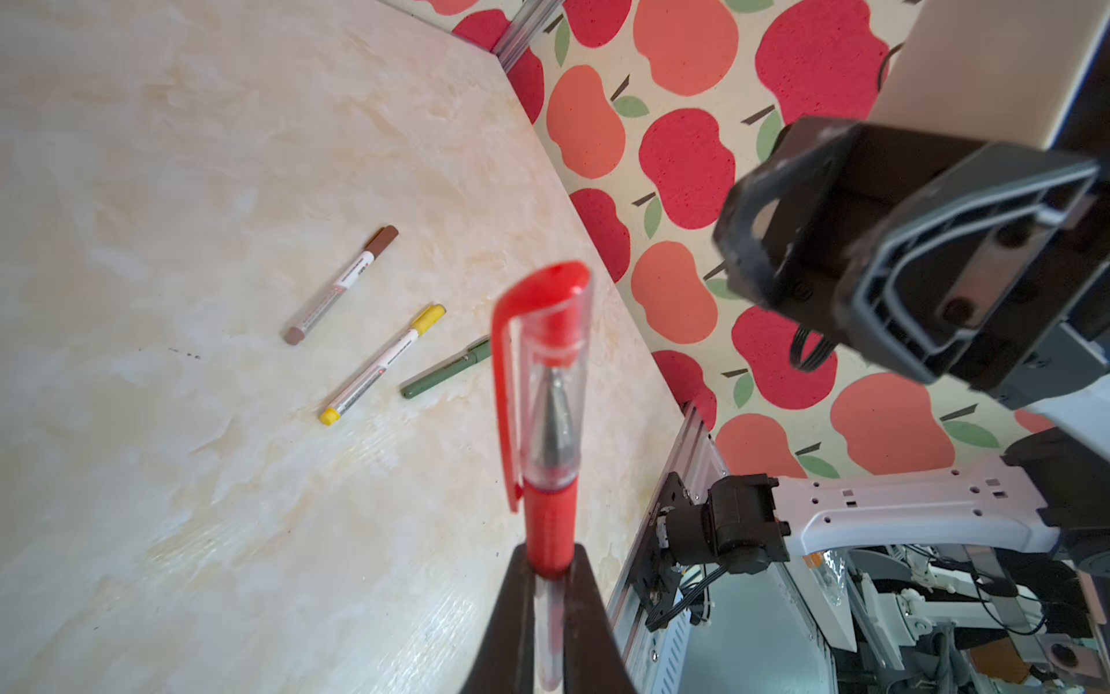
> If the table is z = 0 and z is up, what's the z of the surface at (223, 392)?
Its height is 0.0 centimeters.
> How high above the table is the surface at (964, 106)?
It's 33.2 centimeters up.
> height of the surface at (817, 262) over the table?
Its height is 28.1 centimeters.
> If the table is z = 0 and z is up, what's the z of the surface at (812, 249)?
Its height is 28.1 centimeters.
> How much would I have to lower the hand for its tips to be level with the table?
The tips are 20.6 centimeters up.
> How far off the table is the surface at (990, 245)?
Its height is 31.8 centimeters.
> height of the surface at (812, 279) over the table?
It's 27.7 centimeters up.
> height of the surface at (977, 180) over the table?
It's 31.6 centimeters up.
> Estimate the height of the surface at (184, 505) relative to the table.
It's 0.0 centimeters up.
